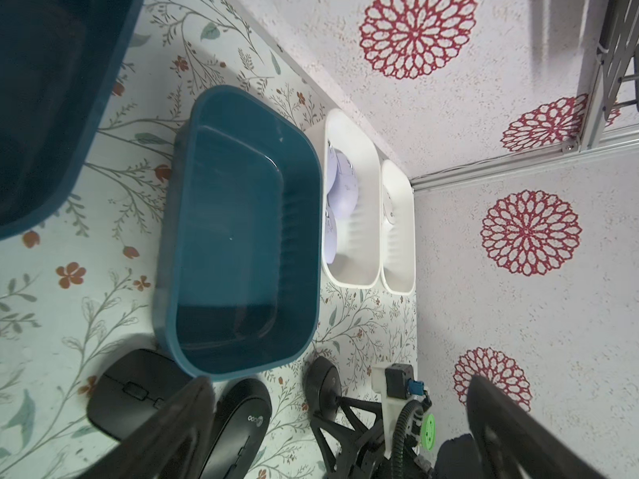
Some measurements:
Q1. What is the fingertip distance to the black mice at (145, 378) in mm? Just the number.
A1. 200

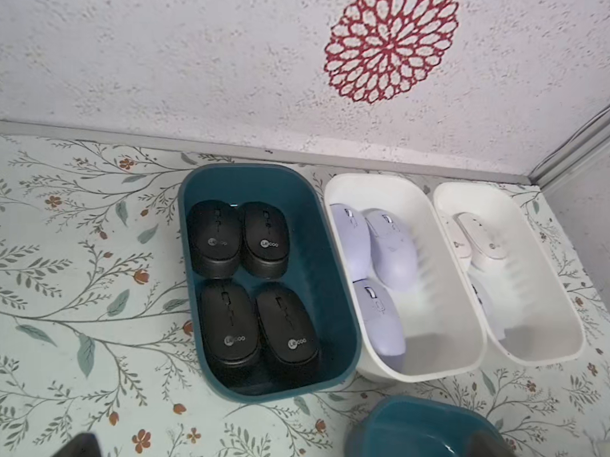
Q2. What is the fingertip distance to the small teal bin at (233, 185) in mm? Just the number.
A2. 385

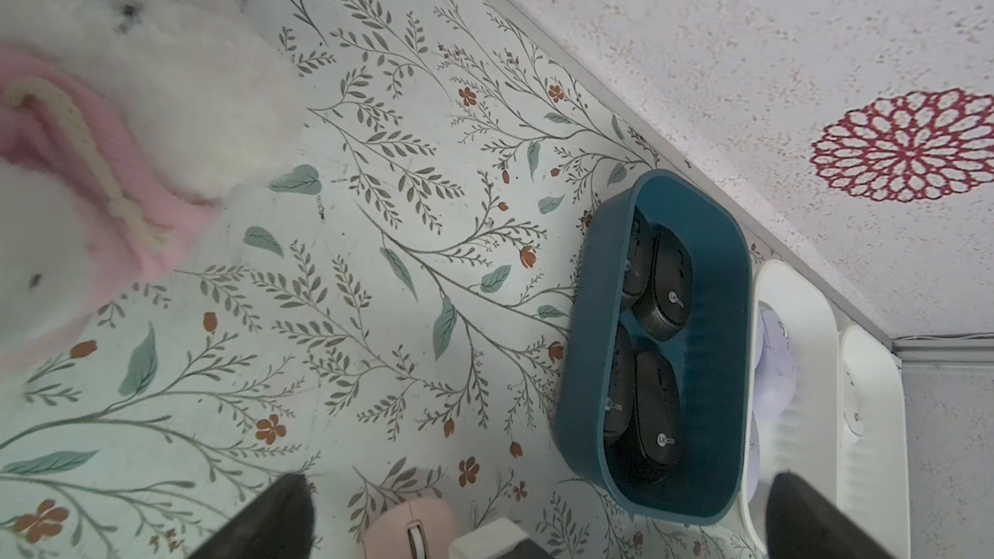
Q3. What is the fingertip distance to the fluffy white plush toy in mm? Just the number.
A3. 193

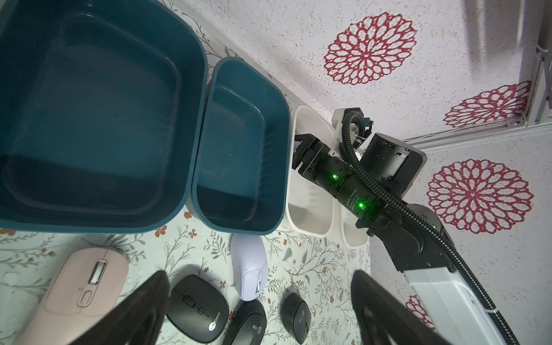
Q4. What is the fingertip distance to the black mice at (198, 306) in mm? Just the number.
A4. 209

